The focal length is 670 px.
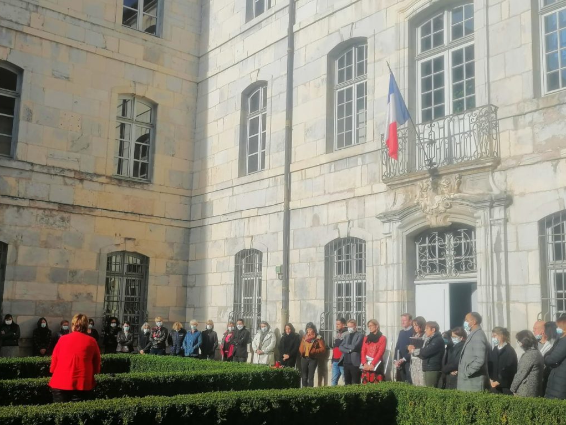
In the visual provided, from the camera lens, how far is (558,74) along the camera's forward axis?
9186 millimetres

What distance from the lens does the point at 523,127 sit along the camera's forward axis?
929 centimetres

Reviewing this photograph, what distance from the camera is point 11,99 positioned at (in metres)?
14.0

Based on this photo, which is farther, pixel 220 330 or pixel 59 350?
pixel 220 330

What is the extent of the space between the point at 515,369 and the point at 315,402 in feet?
9.56

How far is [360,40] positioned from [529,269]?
18.6 feet

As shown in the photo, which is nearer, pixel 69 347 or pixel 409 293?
pixel 69 347

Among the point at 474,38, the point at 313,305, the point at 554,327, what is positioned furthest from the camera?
the point at 313,305

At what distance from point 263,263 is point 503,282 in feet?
18.4

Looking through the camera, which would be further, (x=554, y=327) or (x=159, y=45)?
(x=159, y=45)

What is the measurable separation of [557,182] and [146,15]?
11.0 meters

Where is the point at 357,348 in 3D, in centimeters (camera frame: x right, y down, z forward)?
(119, 215, 1054)

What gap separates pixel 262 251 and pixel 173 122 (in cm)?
445

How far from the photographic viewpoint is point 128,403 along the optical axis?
569 centimetres

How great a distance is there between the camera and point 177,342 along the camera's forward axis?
1384 centimetres

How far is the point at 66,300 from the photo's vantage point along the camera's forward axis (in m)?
14.0

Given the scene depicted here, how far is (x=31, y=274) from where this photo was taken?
13.6m

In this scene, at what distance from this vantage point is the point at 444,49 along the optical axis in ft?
35.6

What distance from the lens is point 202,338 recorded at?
44.8ft

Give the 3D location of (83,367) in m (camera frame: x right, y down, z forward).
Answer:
(-1.98, 1.53, 6.57)

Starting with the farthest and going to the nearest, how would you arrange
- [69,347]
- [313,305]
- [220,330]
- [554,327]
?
[220,330] → [313,305] → [554,327] → [69,347]

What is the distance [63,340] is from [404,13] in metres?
7.90

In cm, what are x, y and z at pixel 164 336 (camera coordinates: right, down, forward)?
(-246, 258, 1382)
